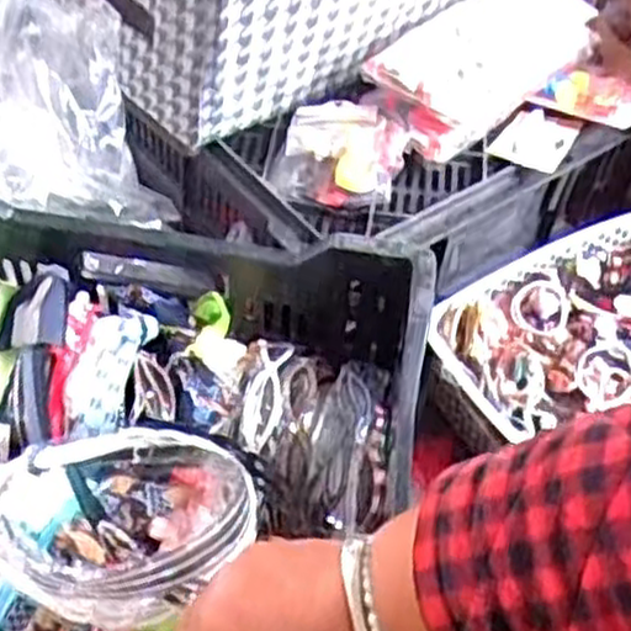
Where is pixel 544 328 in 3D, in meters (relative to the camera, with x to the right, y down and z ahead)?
(0.192, 0.011, 0.782)

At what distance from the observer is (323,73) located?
0.800 metres

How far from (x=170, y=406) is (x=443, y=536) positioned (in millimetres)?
297

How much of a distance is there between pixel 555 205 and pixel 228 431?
417mm

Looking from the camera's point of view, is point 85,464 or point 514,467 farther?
point 85,464

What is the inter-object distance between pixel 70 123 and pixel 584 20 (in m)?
0.472

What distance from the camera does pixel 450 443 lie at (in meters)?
0.779

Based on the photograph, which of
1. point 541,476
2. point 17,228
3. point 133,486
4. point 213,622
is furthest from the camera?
point 17,228

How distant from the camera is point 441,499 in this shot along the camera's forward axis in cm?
38.6

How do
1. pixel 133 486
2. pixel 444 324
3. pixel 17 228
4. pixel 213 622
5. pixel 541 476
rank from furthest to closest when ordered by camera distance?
pixel 444 324 > pixel 17 228 > pixel 133 486 > pixel 213 622 > pixel 541 476

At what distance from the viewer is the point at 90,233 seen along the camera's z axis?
0.667 m

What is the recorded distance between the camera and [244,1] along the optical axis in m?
0.676

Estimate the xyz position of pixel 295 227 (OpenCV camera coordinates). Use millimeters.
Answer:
(-16, -68, 716)

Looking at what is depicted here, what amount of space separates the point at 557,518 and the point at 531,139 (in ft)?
1.748

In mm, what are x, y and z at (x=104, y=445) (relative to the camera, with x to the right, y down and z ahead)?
(-133, 81, 599)

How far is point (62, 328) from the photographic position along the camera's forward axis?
63.3 cm

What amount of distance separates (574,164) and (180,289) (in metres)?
0.364

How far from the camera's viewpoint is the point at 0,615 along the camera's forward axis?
0.531 m

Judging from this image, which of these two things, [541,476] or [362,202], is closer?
[541,476]

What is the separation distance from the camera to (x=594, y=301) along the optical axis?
0.798 m

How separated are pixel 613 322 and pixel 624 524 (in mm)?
475

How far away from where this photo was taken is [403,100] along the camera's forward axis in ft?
2.476

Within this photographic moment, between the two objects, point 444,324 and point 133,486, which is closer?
point 133,486
